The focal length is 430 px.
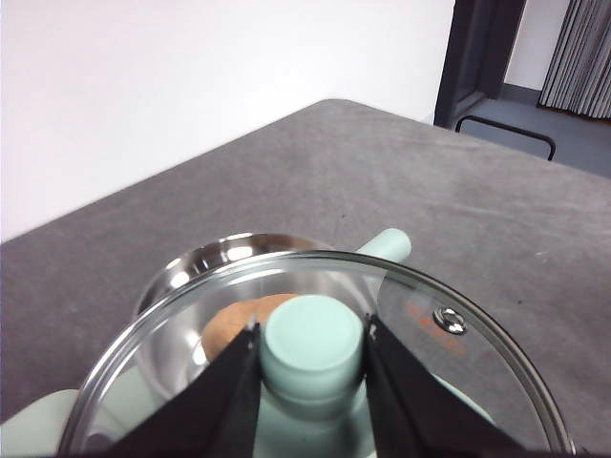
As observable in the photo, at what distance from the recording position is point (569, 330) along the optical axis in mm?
457

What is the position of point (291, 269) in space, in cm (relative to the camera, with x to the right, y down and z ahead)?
(-1.0, 1.8, 19.7)

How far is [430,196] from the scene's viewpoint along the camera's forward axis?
65.5 cm

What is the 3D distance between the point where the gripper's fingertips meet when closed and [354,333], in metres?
0.013

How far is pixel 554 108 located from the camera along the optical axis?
3.025 m

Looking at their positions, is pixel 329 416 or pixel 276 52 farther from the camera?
pixel 276 52

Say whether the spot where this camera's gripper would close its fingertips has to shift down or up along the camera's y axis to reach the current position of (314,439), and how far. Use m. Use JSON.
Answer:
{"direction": "down", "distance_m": 0.026}

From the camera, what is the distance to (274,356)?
0.110 m

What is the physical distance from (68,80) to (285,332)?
54.6 centimetres

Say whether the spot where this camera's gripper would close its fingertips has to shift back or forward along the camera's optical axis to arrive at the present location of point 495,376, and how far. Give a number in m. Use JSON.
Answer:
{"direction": "forward", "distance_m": 0.034}

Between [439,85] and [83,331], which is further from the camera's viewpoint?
[439,85]

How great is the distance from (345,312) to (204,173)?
60.4cm

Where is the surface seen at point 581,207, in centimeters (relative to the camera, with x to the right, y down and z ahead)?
(39.7, -3.2, 64.3)

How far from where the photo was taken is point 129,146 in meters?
0.629

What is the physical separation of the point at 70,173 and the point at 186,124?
19.1 centimetres

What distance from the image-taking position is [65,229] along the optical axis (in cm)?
56.2

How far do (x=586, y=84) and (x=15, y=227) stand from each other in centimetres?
327.3

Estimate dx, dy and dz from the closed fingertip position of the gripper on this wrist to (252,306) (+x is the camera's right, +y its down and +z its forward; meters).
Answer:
(-0.028, 0.005, 0.068)

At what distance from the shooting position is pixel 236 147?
76.2 centimetres

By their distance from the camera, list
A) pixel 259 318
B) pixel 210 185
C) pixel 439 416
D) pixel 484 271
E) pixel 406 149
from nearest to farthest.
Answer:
pixel 439 416 < pixel 259 318 < pixel 484 271 < pixel 210 185 < pixel 406 149

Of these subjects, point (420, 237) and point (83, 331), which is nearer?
point (83, 331)

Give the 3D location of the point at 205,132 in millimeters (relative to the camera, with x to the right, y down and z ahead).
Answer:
(-180, -164, 731)

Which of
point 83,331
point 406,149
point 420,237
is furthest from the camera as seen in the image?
point 406,149

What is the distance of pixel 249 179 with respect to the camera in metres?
0.676

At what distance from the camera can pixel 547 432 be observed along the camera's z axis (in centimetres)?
13.7

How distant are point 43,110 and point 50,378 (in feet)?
1.039

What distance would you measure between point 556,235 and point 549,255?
5.0 cm
